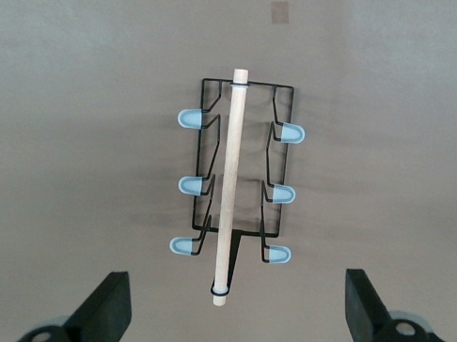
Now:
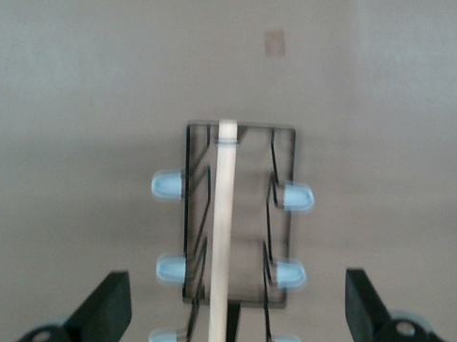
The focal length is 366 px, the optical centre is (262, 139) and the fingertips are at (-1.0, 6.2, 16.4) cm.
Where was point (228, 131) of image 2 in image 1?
[240, 77]
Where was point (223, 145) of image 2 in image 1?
[236, 84]
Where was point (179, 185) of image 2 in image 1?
[199, 117]
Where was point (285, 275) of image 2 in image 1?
[279, 194]
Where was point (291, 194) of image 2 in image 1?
[287, 130]
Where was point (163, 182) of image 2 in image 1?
[187, 115]
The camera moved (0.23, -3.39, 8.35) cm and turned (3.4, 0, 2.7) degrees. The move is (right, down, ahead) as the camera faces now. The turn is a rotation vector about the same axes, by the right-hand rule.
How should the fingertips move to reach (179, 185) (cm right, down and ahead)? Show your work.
Match in image 1: (199, 117)
Lens distortion: small
Corrected for the turn = (199, 117) rotated by (-3.4, 0, -2.7) degrees = (199, 142)
Parallax in y = 142 - 185 = -43 px
Pixels from centre = 142 - 139 = 3 px
Depth = (focal length * move down - pixels from centre * move ahead) / parallax = (366 * (-3.39) - 3 * 8.35) / (-43) = (-1240.74 - 25.05) / (-43) = -1265.79 / (-43) = 29.4 cm
Right of the camera = (x - centre x) * depth / focal length = (179 - 262) * 29.4 / 366 = -6.7 cm
Down from the camera = (y - centre y) * depth / focal length = (185 - 139) * 29.4 / 366 = 3.7 cm
Offset = (right, down, depth) - fingertips = (-6.7, 3.7, 29.4) - (-1.0, 6.2, 16.4) = (-5.7, -2.5, 13.0) cm
Between the fingers? no
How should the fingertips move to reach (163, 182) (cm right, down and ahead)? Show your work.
Match in image 1: (187, 115)
Lens distortion: small
Corrected for the turn = (187, 115) rotated by (-3.4, 0, -2.7) degrees = (187, 140)
Parallax in y = 140 - 182 = -42 px
Pixels from centre = 140 - 139 = 1 px
Depth = (focal length * move down - pixels from centre * move ahead) / parallax = (366 * (-3.39) - 1 * 8.35) / (-42) = (-1240.74 - 8.35) / (-42) = -1249.09 / (-42) = 29.7 cm
Right of the camera = (x - centre x) * depth / focal length = (163 - 262) * 29.7 / 366 = -8.0 cm
Down from the camera = (y - centre y) * depth / focal length = (182 - 139) * 29.7 / 366 = 3.5 cm
Offset = (right, down, depth) - fingertips = (-8.0, 3.5, 29.7) - (-1.0, 6.2, 16.4) = (-7.0, -2.7, 13.3) cm
Between the fingers? no
